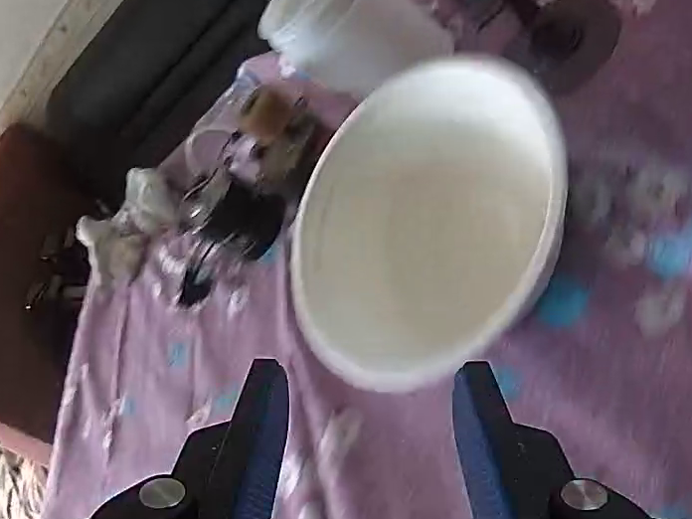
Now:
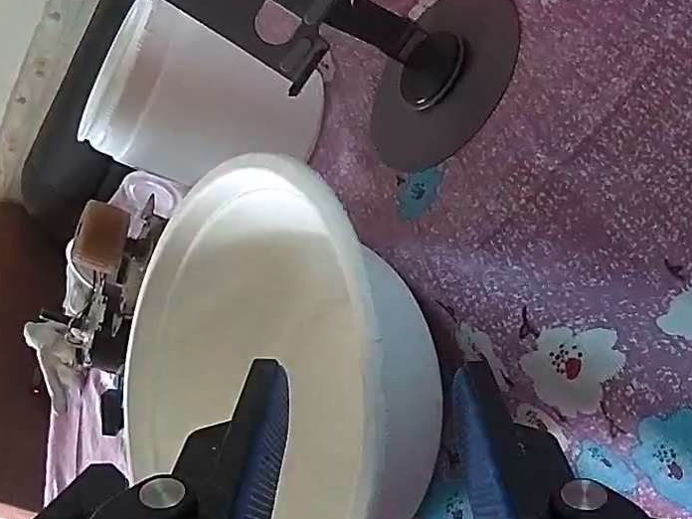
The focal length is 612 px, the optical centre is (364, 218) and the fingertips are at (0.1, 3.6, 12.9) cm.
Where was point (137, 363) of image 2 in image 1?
[312, 204]
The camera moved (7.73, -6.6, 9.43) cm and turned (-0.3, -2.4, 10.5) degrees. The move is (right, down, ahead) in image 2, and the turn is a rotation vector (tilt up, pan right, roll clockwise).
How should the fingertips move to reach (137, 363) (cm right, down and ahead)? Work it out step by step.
Match in image 1: (312, 204)
Lens distortion: too large to triangulate
Depth by eye ≈ 23.3 cm
Right of the camera ≈ -9.3 cm
Down from the camera ≈ 5.9 cm
From the fingertips = (right, down, depth) − fingertips = (-9.3, 5.9, 23.3) − (0.1, 3.6, 12.9) = (-9.4, 2.3, 10.4) cm
Would closing now pinch that exact spot? no
